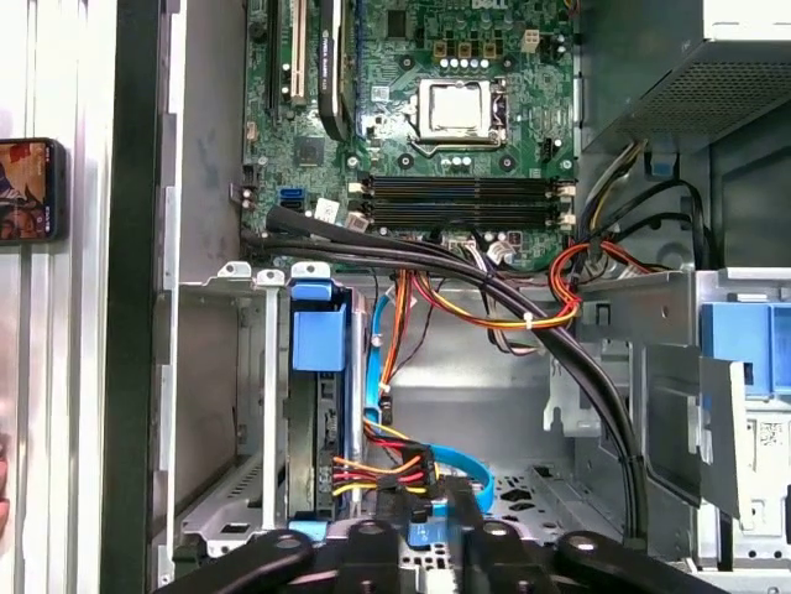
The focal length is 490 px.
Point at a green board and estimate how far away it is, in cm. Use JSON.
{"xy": [408, 42], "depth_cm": 36.2}
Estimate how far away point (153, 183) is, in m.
0.202
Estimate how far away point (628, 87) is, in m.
0.293
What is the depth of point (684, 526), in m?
0.218
